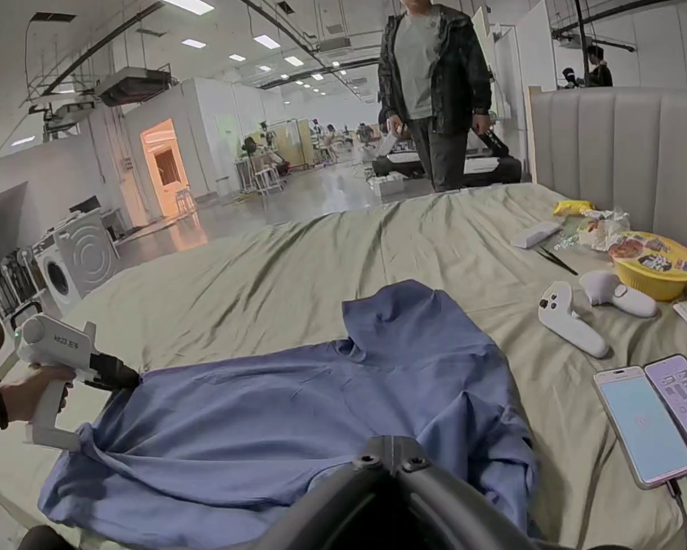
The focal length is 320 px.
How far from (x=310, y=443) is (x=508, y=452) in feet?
0.660

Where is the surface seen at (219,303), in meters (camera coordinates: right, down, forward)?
(-0.281, 0.059, 0.691)

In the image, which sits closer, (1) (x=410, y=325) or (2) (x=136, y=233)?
(1) (x=410, y=325)

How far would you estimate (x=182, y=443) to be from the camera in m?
0.342

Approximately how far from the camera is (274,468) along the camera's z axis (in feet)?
0.929

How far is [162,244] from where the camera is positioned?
14.935 feet

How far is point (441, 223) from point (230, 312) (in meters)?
0.572

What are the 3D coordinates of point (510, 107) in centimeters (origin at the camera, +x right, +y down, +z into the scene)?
(187.4, -204.7, 310.4)

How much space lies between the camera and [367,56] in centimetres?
657.1

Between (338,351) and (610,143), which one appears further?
(610,143)

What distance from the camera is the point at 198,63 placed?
6134 mm

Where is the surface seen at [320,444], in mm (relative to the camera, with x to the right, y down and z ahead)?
(-29, 176, 304)

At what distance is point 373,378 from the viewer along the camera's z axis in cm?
37.5

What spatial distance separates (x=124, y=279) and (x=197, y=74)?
7.489 meters

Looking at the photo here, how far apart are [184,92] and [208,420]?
8.055 m

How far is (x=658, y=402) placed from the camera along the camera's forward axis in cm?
20.6

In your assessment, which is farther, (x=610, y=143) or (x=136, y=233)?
(x=136, y=233)

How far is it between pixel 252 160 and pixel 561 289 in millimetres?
6700

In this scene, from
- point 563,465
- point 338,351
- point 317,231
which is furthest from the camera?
point 317,231

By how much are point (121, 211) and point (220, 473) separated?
8.161 metres

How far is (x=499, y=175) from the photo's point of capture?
2514 millimetres

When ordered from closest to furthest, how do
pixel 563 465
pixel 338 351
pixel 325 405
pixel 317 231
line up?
pixel 563 465 → pixel 325 405 → pixel 338 351 → pixel 317 231

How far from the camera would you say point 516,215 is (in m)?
0.770
